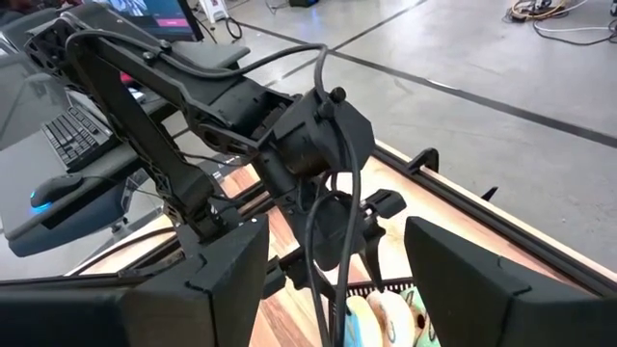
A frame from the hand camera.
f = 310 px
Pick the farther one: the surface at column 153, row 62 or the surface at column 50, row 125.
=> The surface at column 50, row 125.
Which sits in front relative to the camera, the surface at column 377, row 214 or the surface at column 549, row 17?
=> The surface at column 377, row 214.
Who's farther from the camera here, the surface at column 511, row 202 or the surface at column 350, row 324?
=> The surface at column 511, row 202.
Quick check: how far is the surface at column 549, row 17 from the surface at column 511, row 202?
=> ~2.146 meters.
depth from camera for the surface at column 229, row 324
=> ~0.069 meters.
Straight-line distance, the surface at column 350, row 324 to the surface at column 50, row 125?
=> ~1.218 meters.
